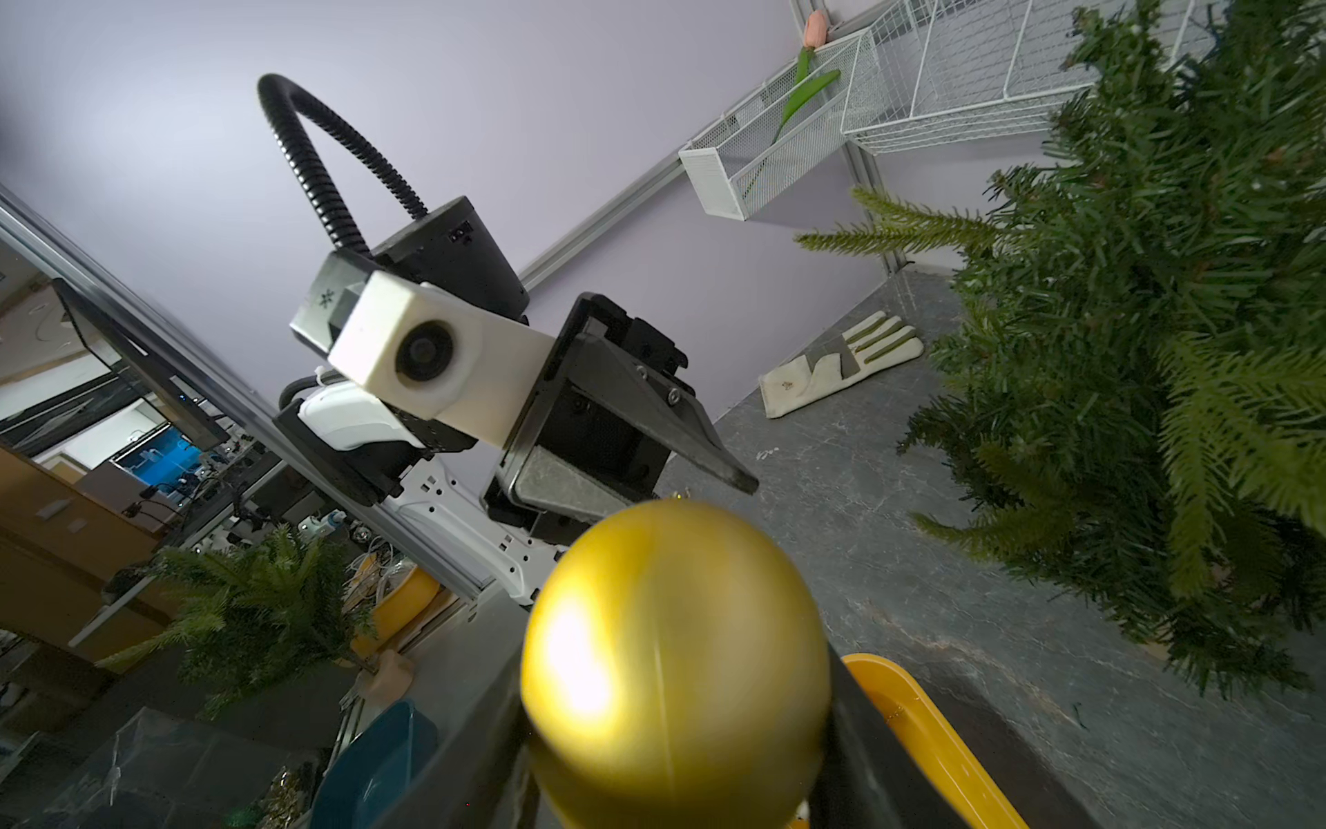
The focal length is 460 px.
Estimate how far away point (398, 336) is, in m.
0.14
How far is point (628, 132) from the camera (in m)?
0.72
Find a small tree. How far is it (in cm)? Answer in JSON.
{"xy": [260, 623], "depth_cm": 67.7}
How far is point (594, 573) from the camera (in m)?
0.07
